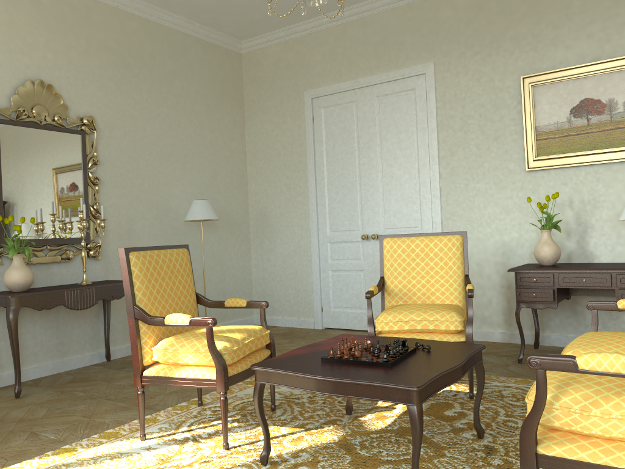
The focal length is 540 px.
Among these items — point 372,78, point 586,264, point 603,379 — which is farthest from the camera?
point 372,78

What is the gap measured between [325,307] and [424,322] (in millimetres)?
2888

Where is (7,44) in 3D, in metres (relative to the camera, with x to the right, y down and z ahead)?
(-2.56, -1.59, 4.54)

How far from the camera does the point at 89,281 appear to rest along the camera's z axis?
15.6 ft

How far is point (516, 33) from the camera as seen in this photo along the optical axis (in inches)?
199

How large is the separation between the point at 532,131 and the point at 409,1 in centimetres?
192

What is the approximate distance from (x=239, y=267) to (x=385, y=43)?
10.3 feet

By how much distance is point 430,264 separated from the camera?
4062mm

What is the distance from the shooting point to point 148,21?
576 cm

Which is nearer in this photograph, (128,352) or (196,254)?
(128,352)

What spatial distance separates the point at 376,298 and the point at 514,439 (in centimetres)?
321

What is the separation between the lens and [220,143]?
21.6ft

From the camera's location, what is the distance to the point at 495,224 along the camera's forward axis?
5.22m

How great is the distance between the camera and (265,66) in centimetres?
677

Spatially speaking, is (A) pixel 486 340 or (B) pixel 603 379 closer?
(B) pixel 603 379

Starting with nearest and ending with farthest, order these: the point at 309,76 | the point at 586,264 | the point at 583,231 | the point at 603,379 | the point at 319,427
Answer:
1. the point at 603,379
2. the point at 319,427
3. the point at 586,264
4. the point at 583,231
5. the point at 309,76

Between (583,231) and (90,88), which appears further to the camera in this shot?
(90,88)

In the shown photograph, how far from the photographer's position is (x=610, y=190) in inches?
184

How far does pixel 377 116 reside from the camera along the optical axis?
233 inches

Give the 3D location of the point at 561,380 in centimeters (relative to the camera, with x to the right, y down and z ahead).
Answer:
(86, 50, 186)

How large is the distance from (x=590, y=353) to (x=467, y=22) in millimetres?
4493

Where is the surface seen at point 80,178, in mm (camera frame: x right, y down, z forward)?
(-2139, -514, 4985)

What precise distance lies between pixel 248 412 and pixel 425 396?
1.57 meters
